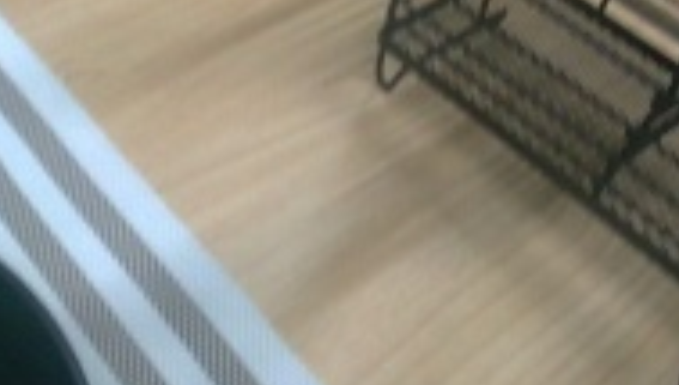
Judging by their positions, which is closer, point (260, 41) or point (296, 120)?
point (296, 120)

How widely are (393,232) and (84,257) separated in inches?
4.14

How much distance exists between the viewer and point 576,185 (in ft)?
0.962

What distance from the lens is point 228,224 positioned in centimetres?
26.6

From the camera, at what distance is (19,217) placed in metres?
0.254

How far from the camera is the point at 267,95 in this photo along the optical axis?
305 millimetres

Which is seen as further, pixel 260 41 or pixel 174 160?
pixel 260 41

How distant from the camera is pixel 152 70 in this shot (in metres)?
0.304

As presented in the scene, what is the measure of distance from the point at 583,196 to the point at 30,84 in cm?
20.9

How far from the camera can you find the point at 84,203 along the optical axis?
0.858 feet

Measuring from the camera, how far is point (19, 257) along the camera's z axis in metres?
0.245

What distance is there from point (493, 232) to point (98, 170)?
0.141m

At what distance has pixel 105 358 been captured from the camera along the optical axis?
0.750 ft

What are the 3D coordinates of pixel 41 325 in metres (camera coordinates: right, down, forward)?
(-0.081, 0.036, 0.202)

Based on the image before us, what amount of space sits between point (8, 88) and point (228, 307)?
127 millimetres

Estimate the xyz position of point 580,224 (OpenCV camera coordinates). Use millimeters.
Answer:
(83, 12, 288)

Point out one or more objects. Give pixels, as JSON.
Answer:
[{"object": "rack", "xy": [641, 59]}]

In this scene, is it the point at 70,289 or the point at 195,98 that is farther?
the point at 195,98
